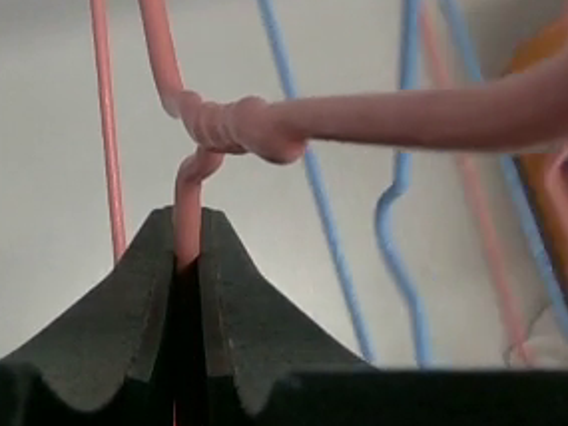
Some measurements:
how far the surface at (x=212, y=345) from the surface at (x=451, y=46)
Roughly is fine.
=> roughly 57 cm
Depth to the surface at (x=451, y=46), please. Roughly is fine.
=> roughly 62 cm
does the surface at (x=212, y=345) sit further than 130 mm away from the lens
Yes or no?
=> no
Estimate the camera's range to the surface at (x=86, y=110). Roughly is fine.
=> roughly 52 cm
